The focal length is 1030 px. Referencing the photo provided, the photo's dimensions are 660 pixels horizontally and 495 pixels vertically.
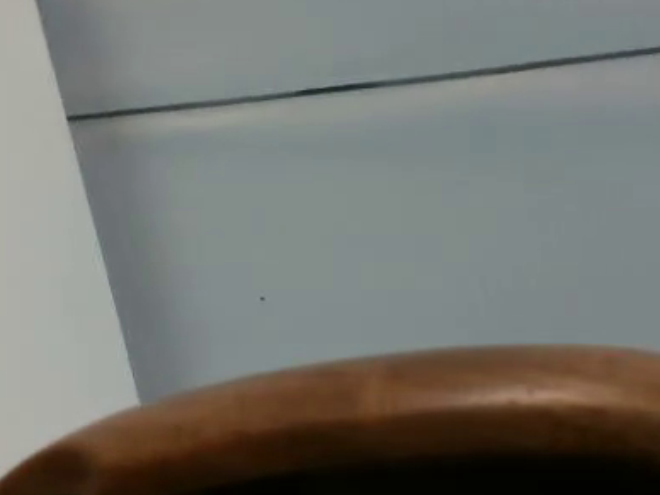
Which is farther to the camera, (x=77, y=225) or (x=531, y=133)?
(x=77, y=225)

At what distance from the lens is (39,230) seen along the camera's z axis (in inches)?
21.24

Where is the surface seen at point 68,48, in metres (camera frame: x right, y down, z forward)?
(-0.143, -0.109, 0.581)

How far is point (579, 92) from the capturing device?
503 millimetres

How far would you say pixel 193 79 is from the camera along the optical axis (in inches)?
21.92

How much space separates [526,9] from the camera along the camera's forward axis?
0.499 meters

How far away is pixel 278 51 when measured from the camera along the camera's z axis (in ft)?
1.748

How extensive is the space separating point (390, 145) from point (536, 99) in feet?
0.251

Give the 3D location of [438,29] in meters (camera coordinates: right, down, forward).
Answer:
(0.053, -0.106, 0.510)

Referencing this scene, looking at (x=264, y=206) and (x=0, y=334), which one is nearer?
(x=0, y=334)

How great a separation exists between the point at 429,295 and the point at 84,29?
23.5cm

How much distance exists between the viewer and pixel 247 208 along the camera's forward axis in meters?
0.569

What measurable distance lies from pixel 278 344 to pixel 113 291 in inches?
4.34

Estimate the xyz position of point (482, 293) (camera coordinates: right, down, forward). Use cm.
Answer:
(8.0, 2.4, 54.1)

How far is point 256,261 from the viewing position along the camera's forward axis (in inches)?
22.77

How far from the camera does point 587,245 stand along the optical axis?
1.706 feet

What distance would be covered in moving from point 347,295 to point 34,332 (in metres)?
0.163

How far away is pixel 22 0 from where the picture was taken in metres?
0.539

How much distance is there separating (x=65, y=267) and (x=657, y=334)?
0.310m

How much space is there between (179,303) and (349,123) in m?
0.157
